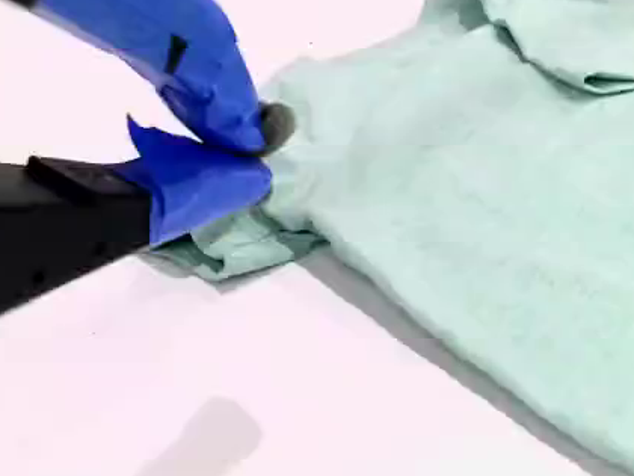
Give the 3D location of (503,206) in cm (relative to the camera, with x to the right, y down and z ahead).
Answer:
(4.9, -0.9, 15.8)

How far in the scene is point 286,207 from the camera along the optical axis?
0.574ft

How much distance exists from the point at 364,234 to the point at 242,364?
4.7 cm

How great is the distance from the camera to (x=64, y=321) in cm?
16.7

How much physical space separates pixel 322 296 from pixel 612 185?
82mm

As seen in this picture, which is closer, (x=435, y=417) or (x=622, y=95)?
(x=435, y=417)

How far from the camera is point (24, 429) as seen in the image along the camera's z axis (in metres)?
0.139

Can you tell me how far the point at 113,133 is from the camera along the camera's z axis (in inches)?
10.05

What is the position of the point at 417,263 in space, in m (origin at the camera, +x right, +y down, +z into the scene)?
(0.025, 0.006, 0.150)

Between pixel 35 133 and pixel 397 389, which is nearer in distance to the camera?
pixel 397 389

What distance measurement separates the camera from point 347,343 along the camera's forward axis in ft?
0.466

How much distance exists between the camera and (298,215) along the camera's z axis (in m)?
0.173

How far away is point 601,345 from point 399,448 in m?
0.046

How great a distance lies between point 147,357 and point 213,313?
20 millimetres

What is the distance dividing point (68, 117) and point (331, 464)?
0.749 ft

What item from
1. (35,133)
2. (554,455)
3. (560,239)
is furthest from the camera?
(35,133)

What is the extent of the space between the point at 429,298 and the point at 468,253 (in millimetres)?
17

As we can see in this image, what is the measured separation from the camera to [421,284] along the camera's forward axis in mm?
145

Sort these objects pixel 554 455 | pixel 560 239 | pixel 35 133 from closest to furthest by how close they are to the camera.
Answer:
pixel 554 455, pixel 560 239, pixel 35 133

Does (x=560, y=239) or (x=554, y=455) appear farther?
(x=560, y=239)

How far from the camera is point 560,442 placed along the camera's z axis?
113 mm

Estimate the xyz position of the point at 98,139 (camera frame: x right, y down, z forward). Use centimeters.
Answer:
(-9.5, -4.3, 25.4)

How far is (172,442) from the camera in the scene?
0.423 ft
